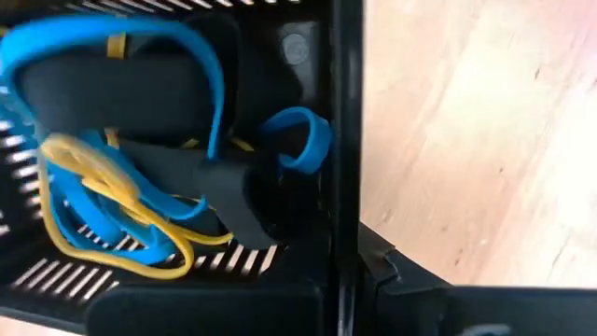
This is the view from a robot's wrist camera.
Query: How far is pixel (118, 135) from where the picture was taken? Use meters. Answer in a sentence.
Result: The depth is 0.12 m.
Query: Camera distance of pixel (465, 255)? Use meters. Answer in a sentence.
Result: That's 0.14 m.
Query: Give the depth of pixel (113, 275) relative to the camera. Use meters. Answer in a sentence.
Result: It's roughly 0.15 m from the lens.
